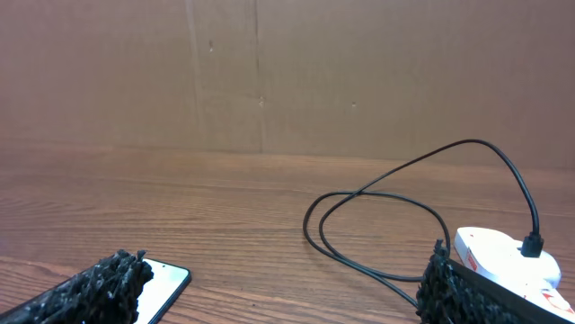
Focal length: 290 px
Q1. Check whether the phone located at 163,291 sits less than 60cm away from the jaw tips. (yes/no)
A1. Yes

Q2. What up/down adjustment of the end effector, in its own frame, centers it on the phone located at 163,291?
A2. Down 18.6cm

